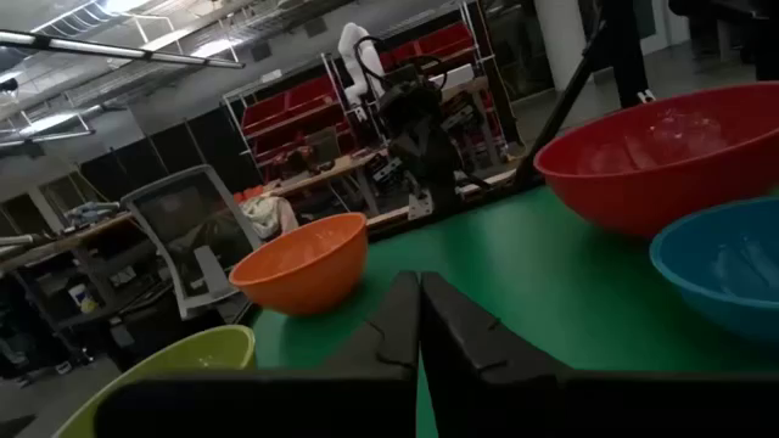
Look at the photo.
### If only the right half of the picture were blacked out, would the yellow-green bowl seen at 217,348 be mostly blacked out too?
no

### If an object at the centre and the yellow-green bowl seen at 217,348 were listed from left to right, would the yellow-green bowl seen at 217,348 be listed before or after the centre object?
before

